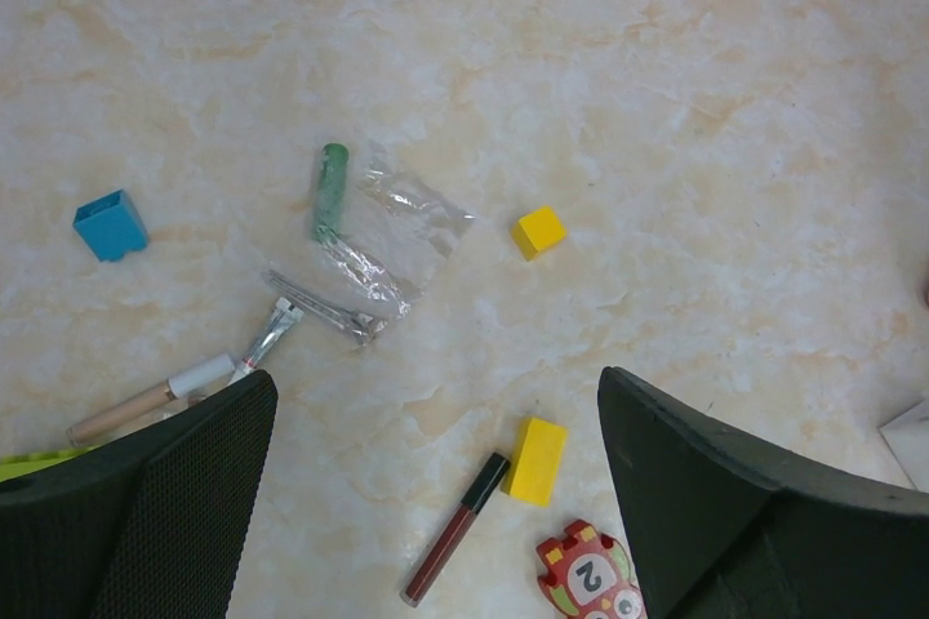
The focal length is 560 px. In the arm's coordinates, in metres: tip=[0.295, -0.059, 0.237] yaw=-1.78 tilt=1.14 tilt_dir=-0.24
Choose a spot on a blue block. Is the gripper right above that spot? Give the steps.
Blue block: pixel (110, 226)
Where the gripper would land: (407, 429)
Offset right in the picture ≈ -0.190 m
Offset up in the picture ≈ 0.119 m
Picture right, in the arm's axes = (cos(yaw), sin(yaw)) = (cos(-1.78), sin(-1.78)) = (-0.208, -0.978)
Picture up, in the arm's axes = (-sin(yaw), cos(yaw)) = (0.978, -0.208)
Move = offset right × picture right + offset up × picture up = -0.190 × (-0.208, -0.978) + 0.119 × (0.978, -0.208) = (0.156, 0.161) m
New position = tip + move = (0.295, -0.059) + (0.156, 0.161) = (0.451, 0.102) m
Length of the move = √(0.156² + 0.161²) = 0.224 m
Lined up (within 0.02 m)? 0.224 ≥ 0.02, so no
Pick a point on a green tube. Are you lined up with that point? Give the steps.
Green tube: pixel (333, 155)
Where the gripper would land: (407, 429)
Offset right in the picture ≈ -0.055 m
Offset up in the picture ≈ 0.181 m
Picture right, in the arm's axes = (cos(yaw), sin(yaw)) = (cos(-1.78), sin(-1.78)) = (-0.208, -0.978)
Picture up, in the arm's axes = (-sin(yaw), cos(yaw)) = (0.978, -0.208)
Move = offset right × picture right + offset up × picture up = -0.055 × (-0.208, -0.978) + 0.181 × (0.978, -0.208) = (0.188, 0.016) m
New position = tip + move = (0.295, -0.059) + (0.188, 0.016) = (0.483, -0.043) m
Length of the move = √(0.188² + 0.016²) = 0.189 m
Lined up (within 0.02 m)? 0.189 ≥ 0.02, so no
